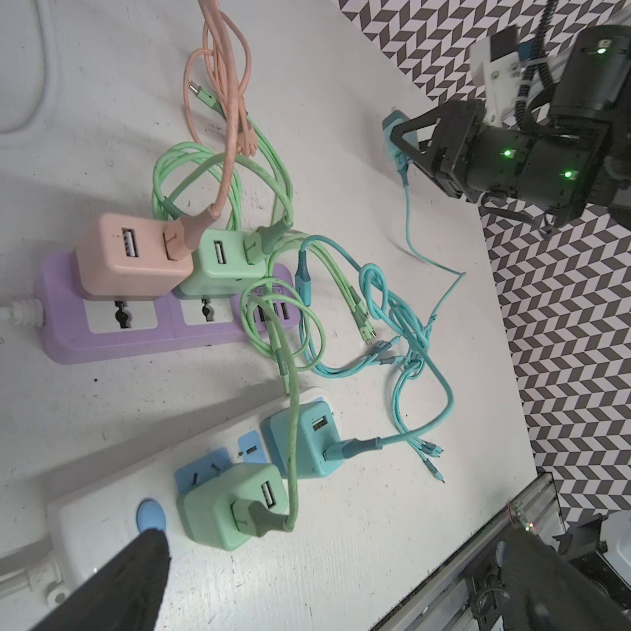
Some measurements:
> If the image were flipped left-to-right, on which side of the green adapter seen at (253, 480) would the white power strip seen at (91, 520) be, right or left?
right
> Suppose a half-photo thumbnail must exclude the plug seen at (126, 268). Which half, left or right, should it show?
right
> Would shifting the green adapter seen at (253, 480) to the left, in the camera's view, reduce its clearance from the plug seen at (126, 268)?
yes
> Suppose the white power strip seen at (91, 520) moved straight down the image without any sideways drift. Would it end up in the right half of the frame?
no
